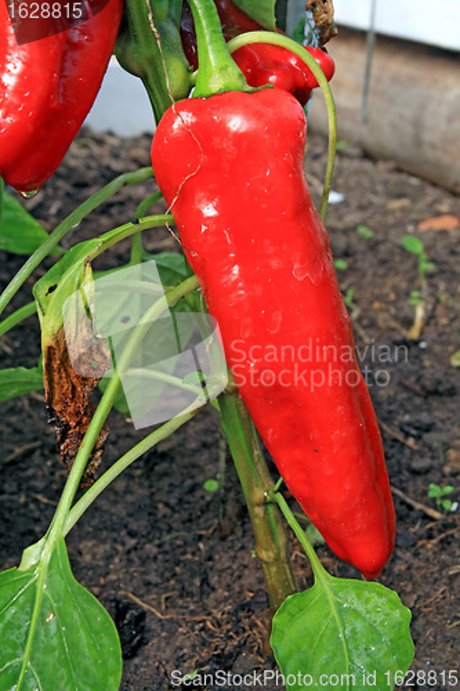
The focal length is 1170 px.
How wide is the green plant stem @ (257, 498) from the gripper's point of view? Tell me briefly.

Something like 1.0 centimeters.

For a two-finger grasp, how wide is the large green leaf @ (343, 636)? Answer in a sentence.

It measures about 4.5 centimeters.

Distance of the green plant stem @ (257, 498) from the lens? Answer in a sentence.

It's roughly 41.8 centimeters from the lens.

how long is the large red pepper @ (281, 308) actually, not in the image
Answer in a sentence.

I'd put the large red pepper @ (281, 308) at 15.5 centimeters.

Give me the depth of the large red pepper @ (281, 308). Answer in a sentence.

I'd estimate 36.4 centimeters.

